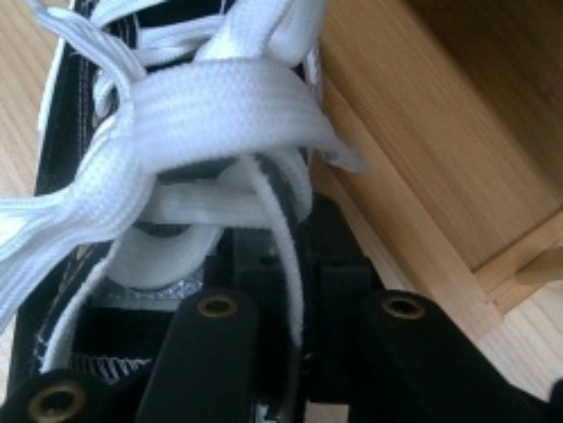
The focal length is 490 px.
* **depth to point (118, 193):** 8 cm
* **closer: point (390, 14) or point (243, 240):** point (243, 240)
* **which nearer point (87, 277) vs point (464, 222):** point (87, 277)
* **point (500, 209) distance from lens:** 22 cm
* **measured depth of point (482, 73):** 24 cm
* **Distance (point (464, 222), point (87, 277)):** 17 cm
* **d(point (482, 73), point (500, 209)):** 7 cm
